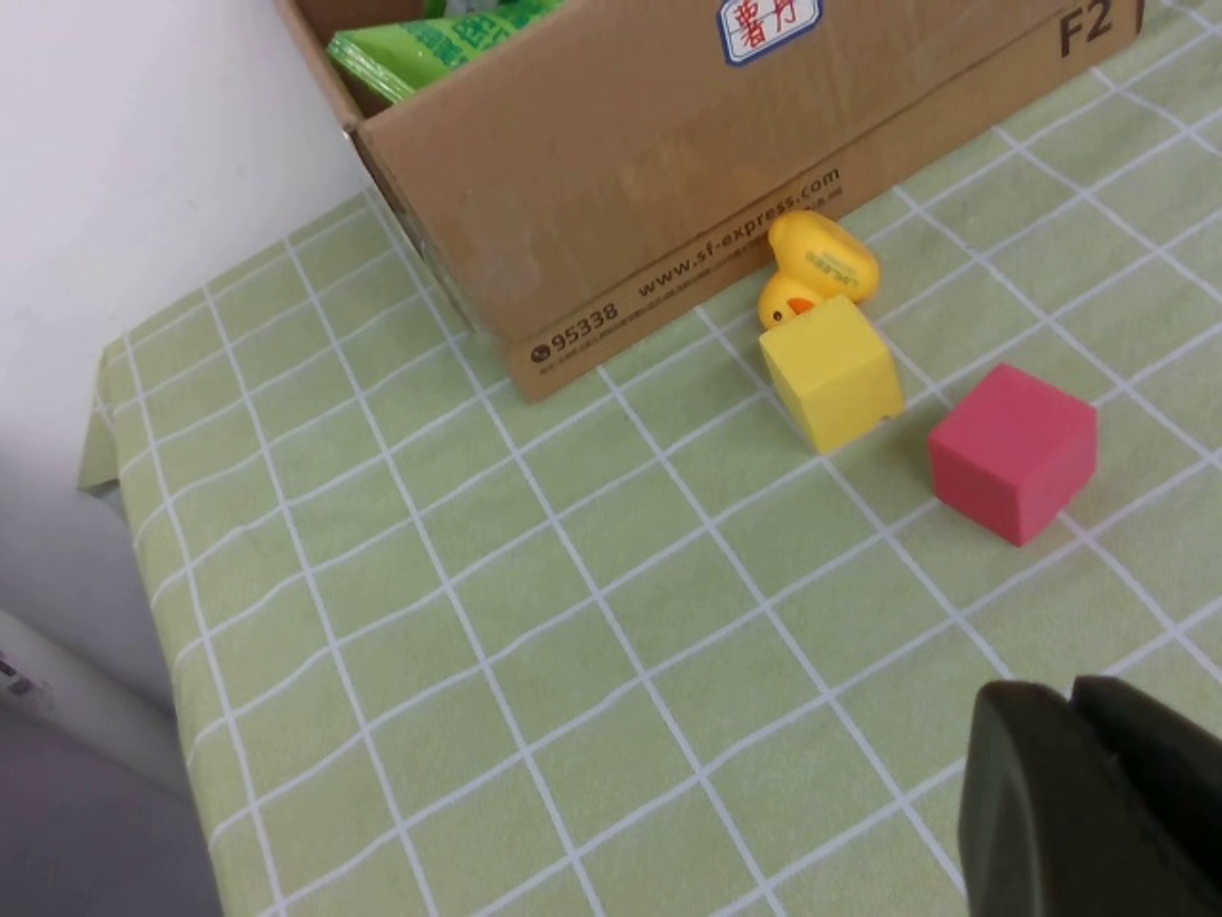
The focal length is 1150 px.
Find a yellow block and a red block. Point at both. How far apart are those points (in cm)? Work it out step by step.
Yellow block: pixel (829, 362), depth: about 41.7 cm
Red block: pixel (1016, 449), depth: about 37.4 cm
Gap in the image plane: about 6.1 cm
Depth gap = 41.7 - 37.4 = 4.3 cm
Total distance = sqrt(gap in the image plane^2 + depth gap^2) = sqrt(6.1^2 + 4.3^2) = 7.5 cm
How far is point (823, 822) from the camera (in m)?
0.364
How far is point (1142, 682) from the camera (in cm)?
35.9
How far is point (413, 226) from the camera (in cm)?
41.2
